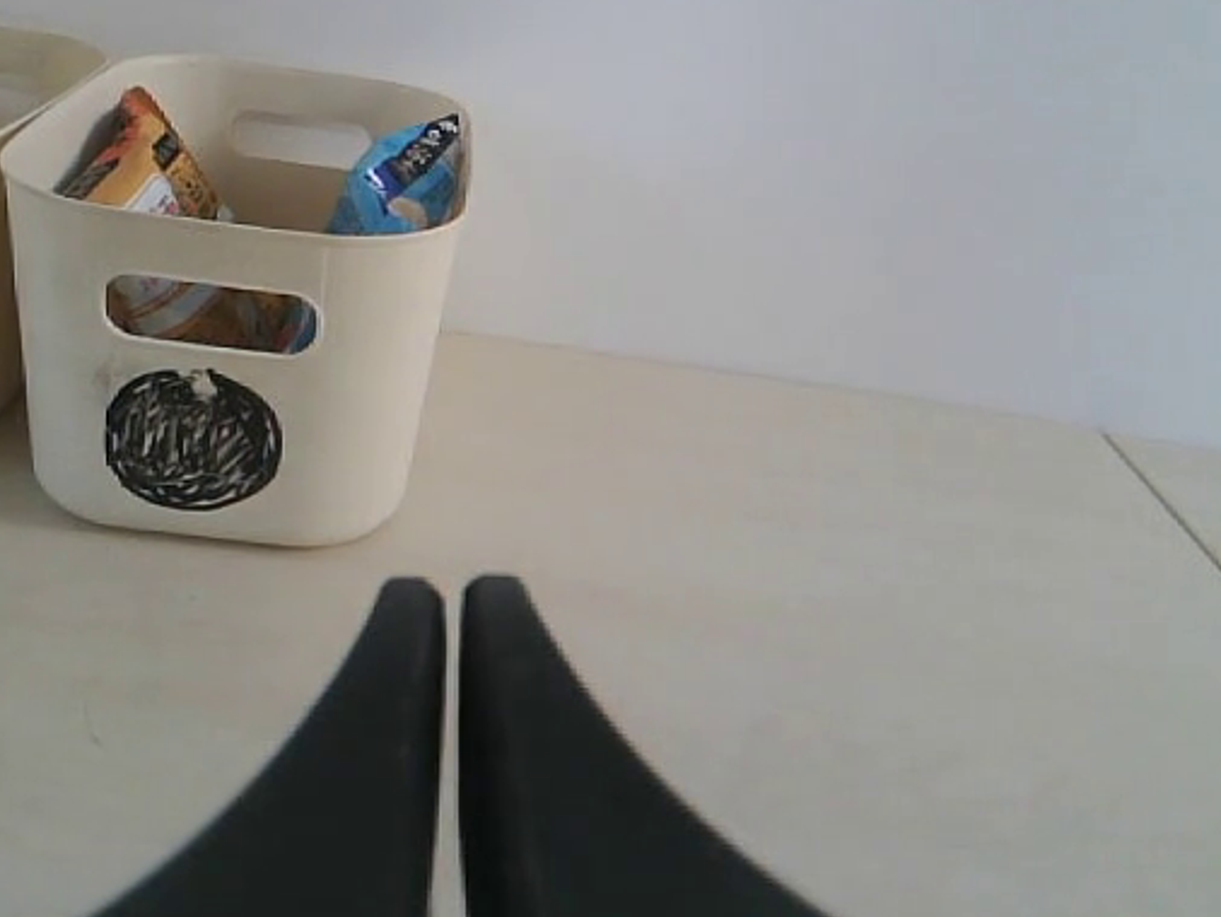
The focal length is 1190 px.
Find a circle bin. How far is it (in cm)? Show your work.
Location: (305, 437)
Edges: (16, 271), (436, 330)
Apparent span = √((436 − 16)² + (330 − 271)²) = 424 px
Actual span ≈ 15.8 cm
Depth = focal length × actual span / apparent span = 1190 × 15.8 / 424 = 44.3 cm
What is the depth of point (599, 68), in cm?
63.2
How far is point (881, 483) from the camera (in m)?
0.60
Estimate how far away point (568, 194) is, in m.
0.66
